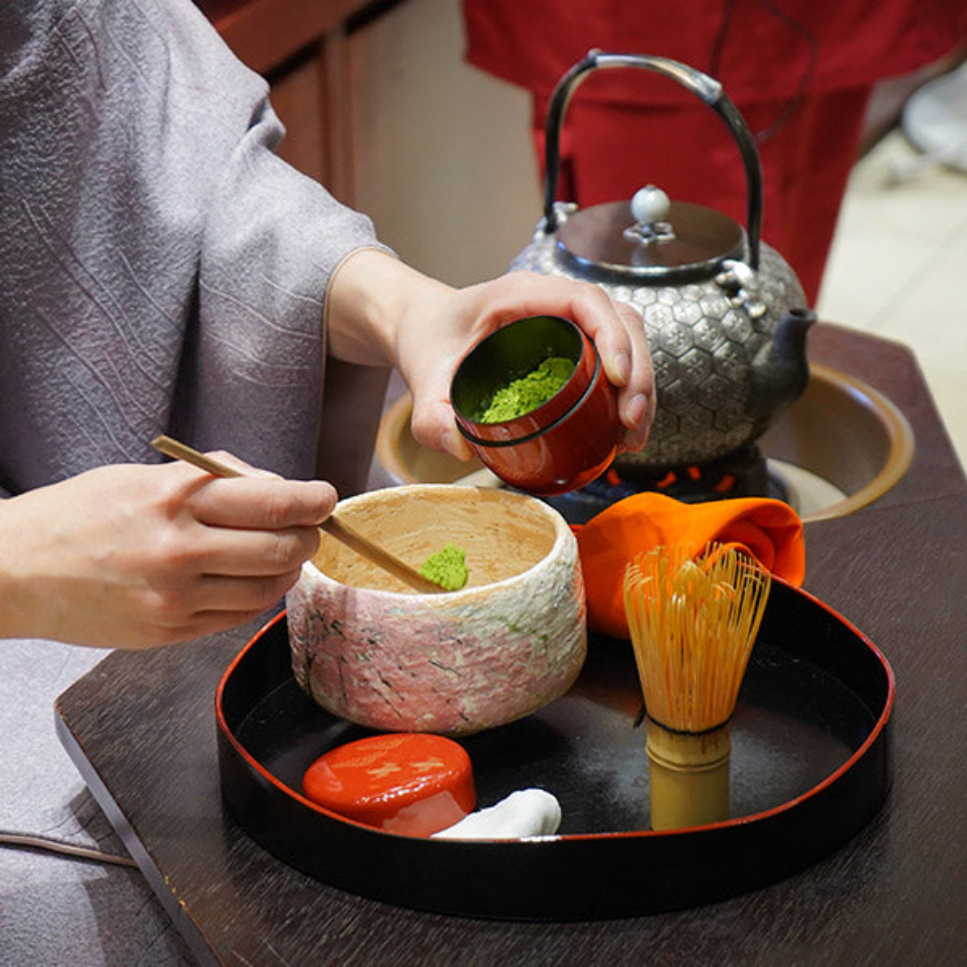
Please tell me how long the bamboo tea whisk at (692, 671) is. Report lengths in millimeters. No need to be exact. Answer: ~114 mm.
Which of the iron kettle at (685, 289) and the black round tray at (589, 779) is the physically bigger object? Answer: The black round tray.
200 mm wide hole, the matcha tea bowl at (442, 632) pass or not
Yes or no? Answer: Yes.
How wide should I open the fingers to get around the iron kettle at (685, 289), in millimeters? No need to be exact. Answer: ~138 mm.
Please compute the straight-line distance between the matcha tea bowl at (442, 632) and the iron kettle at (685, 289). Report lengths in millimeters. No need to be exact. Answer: ~338 mm.
